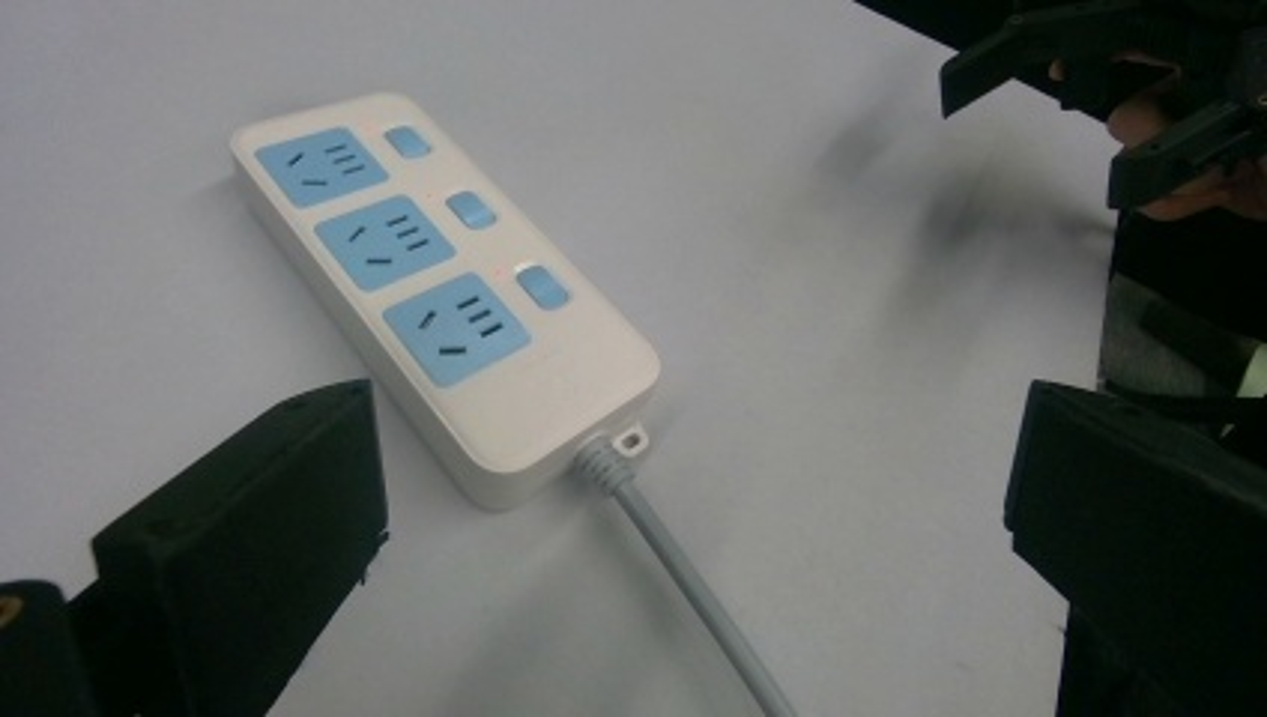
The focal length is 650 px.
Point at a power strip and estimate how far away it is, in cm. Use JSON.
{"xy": [515, 368], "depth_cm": 19.8}
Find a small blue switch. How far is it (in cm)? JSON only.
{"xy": [407, 141], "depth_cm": 24.4}
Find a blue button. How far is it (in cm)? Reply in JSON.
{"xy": [539, 282], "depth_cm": 22.0}
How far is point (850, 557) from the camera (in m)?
0.22
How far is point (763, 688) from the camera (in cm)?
16.9
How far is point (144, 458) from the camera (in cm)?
18.5
